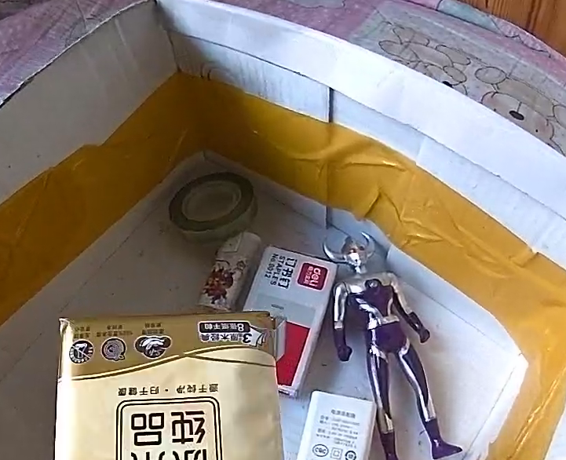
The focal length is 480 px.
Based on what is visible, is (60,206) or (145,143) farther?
(145,143)

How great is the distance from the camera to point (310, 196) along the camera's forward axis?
0.26 m

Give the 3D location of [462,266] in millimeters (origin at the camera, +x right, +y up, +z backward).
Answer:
(83, -12, -212)

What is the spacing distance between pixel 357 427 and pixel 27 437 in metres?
0.17

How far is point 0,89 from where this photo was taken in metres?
0.37

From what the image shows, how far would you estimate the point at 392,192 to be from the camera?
0.21m

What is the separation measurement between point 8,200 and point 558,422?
225 mm

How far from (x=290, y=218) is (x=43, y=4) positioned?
0.35 meters

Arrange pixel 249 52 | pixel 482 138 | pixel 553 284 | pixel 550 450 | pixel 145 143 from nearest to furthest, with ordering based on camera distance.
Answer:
pixel 550 450
pixel 482 138
pixel 553 284
pixel 249 52
pixel 145 143

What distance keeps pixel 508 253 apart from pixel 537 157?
0.05 m

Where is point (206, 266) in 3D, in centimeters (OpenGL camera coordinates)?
(-4.1, -1.9, -25.5)

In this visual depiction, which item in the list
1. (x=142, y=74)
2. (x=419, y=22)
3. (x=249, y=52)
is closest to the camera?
(x=249, y=52)

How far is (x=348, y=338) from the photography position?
0.729 ft

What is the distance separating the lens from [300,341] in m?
0.22

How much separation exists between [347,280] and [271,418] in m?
0.14

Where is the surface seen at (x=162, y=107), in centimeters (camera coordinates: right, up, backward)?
(-5.9, 6.6, -24.4)

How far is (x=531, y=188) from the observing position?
0.514ft

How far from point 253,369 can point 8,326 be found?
0.559 ft

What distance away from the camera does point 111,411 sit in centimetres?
9.5

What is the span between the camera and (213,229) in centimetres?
25.2

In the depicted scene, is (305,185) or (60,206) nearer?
(60,206)

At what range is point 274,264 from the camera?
9.47 inches
